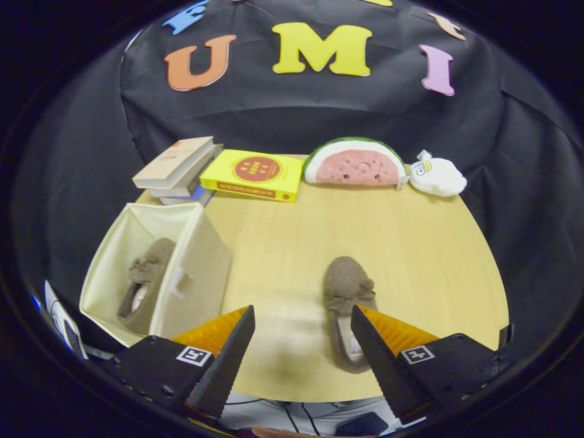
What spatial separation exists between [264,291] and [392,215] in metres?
0.37

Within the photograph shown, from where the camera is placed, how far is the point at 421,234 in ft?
1.33

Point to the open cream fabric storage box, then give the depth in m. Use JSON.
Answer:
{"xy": [199, 267], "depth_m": 0.247}

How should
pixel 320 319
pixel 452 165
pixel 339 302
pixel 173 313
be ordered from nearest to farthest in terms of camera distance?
pixel 173 313 → pixel 339 302 → pixel 320 319 → pixel 452 165

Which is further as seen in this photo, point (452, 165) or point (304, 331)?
point (452, 165)

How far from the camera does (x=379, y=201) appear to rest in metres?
0.50

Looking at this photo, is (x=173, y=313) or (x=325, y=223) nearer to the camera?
(x=173, y=313)

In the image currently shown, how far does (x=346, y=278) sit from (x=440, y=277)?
0.24 m

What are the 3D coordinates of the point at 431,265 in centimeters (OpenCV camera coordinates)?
(30.3, 11.7, 33.8)

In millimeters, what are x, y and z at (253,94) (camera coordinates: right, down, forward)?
(-166, -562, 610)

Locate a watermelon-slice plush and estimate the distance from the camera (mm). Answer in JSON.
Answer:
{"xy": [354, 162], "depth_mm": 479}

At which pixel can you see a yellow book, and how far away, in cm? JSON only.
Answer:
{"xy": [254, 173], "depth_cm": 51.0}

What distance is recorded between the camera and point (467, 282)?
0.934 feet

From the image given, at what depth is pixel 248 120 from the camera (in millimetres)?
701

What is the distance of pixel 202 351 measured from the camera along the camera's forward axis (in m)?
0.07

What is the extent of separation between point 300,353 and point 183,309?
18.5 cm

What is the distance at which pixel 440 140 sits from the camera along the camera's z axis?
0.63 meters

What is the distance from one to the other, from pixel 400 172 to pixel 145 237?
26.45 inches

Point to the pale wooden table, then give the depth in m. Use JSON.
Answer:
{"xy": [431, 255], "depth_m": 0.358}

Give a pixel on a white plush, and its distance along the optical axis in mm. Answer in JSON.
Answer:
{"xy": [437, 176], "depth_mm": 443}

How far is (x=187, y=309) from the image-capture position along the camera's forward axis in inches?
7.75

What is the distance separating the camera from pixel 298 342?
24.6cm
